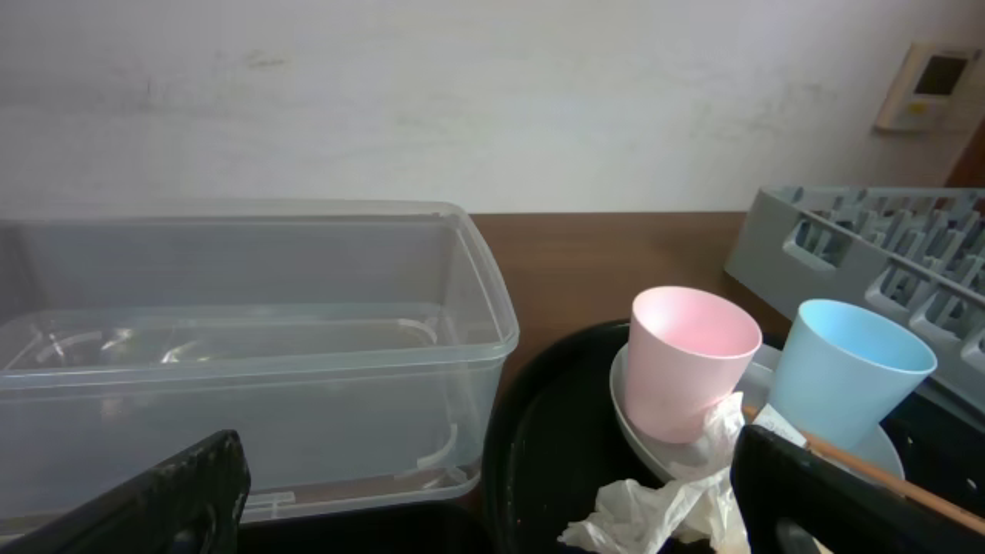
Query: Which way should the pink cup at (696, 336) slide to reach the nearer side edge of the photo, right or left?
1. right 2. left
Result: 1
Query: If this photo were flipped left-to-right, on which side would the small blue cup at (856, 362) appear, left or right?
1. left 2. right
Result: 1
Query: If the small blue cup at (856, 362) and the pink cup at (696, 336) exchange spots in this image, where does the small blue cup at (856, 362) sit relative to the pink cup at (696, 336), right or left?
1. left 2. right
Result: 1
